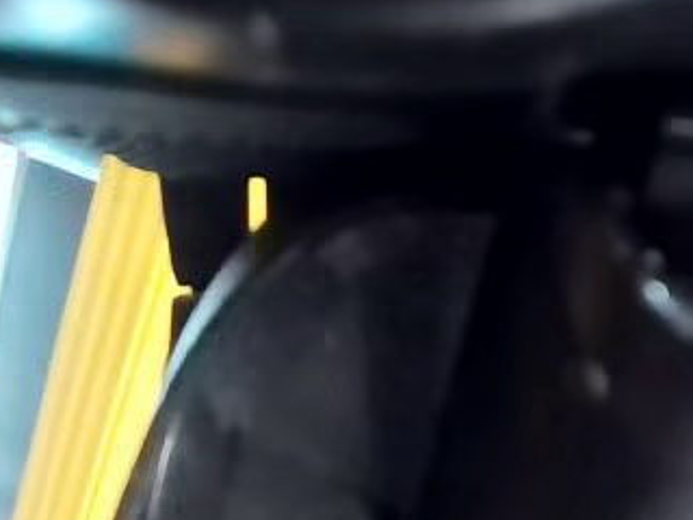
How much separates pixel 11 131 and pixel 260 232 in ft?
0.093

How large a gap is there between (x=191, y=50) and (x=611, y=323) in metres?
0.040

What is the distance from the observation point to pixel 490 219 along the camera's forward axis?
2.81 inches

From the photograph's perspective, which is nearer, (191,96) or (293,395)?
(191,96)

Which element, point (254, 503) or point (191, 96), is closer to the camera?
point (191, 96)

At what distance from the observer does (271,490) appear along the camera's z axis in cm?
8.3

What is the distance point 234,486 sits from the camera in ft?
0.273

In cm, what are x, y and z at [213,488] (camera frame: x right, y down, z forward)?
(-1.7, 3.0, 8.3)

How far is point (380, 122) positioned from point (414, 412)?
0.037 m

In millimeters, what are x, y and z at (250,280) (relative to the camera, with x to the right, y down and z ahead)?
(-11, 3, 76)

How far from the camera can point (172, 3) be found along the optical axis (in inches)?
2.09

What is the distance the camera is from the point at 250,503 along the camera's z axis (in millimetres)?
84

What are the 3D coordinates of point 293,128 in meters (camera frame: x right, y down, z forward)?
(-0.005, -0.012, 0.061)

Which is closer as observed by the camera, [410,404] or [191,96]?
[191,96]

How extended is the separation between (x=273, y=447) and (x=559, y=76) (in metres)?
0.055

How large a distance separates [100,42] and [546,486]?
0.052m

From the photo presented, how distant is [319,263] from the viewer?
0.075m

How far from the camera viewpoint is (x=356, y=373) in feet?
0.259

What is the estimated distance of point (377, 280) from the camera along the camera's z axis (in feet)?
0.247

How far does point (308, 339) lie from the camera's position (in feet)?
0.256
